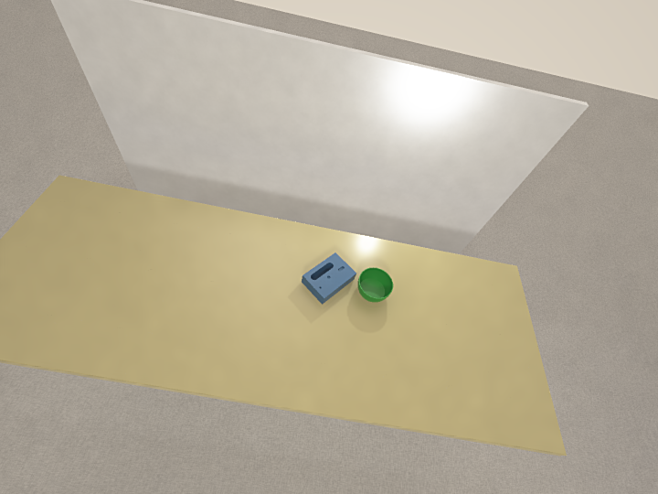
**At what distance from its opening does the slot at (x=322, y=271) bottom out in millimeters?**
34 mm.

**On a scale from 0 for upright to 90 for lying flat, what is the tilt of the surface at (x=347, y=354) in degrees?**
90°.

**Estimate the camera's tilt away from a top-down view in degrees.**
36°.

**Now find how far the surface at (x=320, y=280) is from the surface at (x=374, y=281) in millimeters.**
178 mm.

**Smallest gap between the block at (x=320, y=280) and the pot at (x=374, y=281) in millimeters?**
12 mm.

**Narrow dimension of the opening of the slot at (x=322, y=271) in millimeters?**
21 mm.

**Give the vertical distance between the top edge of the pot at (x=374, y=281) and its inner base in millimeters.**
45 mm.

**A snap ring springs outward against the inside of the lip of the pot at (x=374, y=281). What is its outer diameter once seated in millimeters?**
100 mm.

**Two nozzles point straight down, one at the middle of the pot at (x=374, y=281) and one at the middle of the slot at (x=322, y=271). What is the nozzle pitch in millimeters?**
161 mm.

